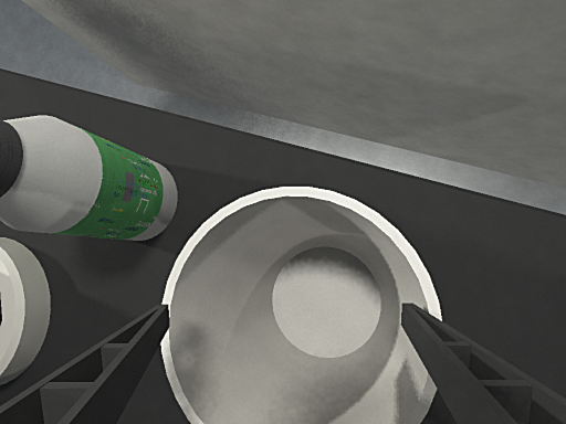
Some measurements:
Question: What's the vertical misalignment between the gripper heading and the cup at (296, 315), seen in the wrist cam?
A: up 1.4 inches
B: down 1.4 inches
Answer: B

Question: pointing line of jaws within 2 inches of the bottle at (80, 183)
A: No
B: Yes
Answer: A

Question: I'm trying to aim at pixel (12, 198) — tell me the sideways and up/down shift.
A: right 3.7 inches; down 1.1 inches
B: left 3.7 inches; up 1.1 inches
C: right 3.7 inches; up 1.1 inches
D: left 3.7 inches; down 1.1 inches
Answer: B

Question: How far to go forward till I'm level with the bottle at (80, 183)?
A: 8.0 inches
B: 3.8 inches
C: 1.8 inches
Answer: C

